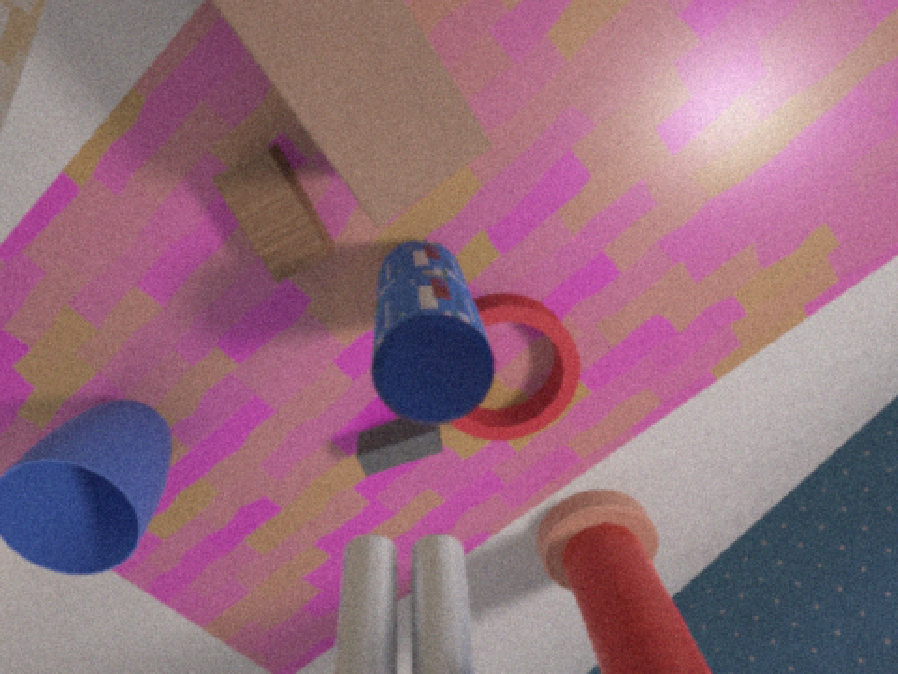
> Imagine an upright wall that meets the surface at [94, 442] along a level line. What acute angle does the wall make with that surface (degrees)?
approximately 2 degrees
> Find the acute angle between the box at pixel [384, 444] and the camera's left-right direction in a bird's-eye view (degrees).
approximately 19 degrees
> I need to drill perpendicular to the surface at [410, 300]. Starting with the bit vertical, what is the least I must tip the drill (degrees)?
approximately 90 degrees
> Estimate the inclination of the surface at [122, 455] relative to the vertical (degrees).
approximately 2 degrees
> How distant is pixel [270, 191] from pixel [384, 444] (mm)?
approximately 177 mm
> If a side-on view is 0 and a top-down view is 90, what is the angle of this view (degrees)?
approximately 66 degrees
